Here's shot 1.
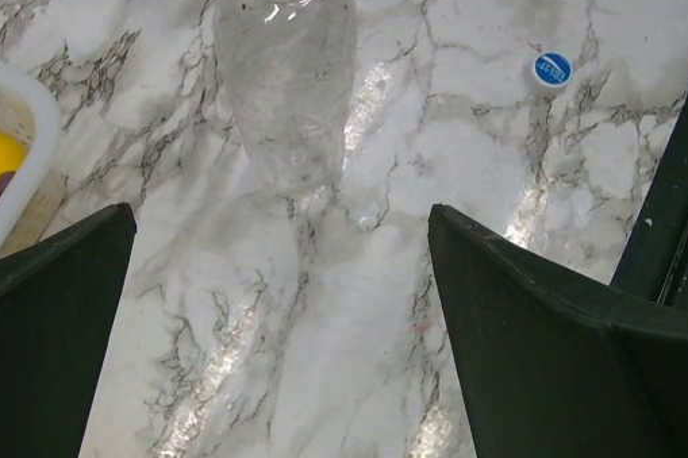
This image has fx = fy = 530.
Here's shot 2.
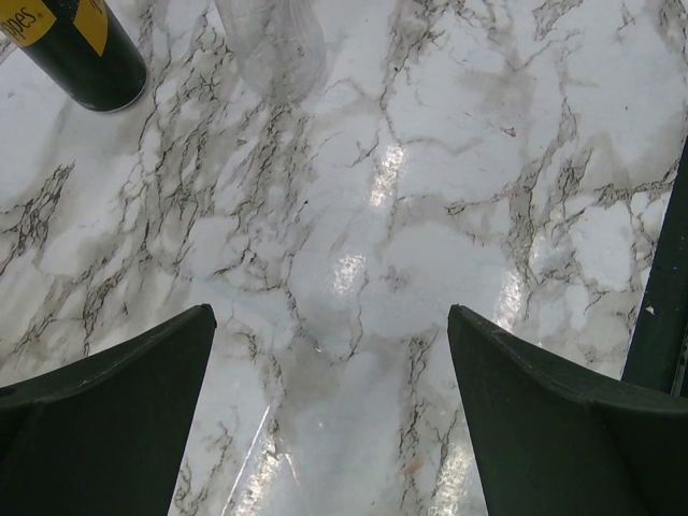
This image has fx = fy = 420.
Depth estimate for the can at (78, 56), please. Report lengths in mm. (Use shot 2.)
245 mm
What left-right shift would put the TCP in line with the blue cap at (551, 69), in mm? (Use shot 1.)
right 182 mm
